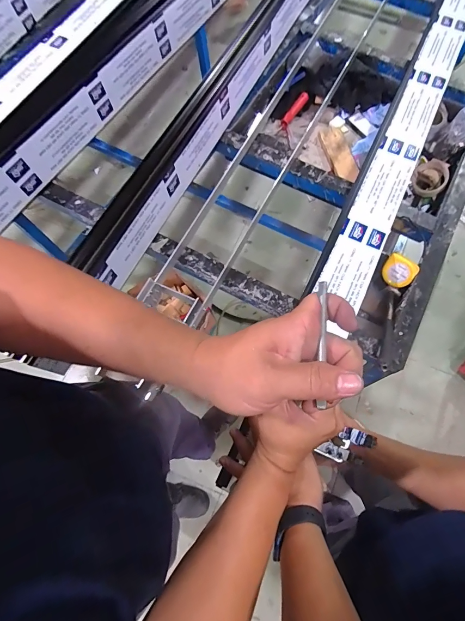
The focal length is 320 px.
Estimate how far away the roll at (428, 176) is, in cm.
86.2
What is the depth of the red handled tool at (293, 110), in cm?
93.4
